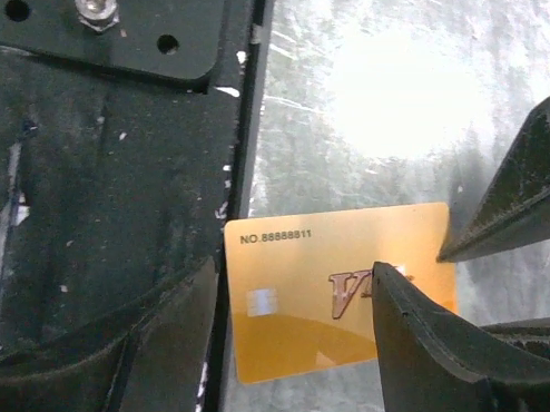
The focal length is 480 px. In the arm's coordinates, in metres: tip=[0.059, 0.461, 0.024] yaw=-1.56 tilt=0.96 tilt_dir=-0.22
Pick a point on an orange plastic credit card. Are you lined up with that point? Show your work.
Orange plastic credit card: pixel (298, 256)
Spot straight below the gripper: (279, 270)
Error right in the picture ≈ 0.007 m
Error up in the picture ≈ 0.004 m
Picture right, in the arm's axes = (cos(yaw), sin(yaw)) = (cos(-1.56), sin(-1.56)) = (0.011, -1.000)
Picture up, in the arm's axes = (-sin(yaw), cos(yaw)) = (1.000, 0.011)
Move = error right × picture right + error up × picture up = 0.007 × (0.011, -1.000) + 0.004 × (1.000, 0.011) = (0.004, -0.007) m
Target = tip + move = (0.059, 0.461) + (0.004, -0.007) = (0.063, 0.454) m
Distance to move = √(0.004² + (-0.007)²) = 0.008 m
Lined up (within 0.02 m)? 0.008 < 0.02, so yes
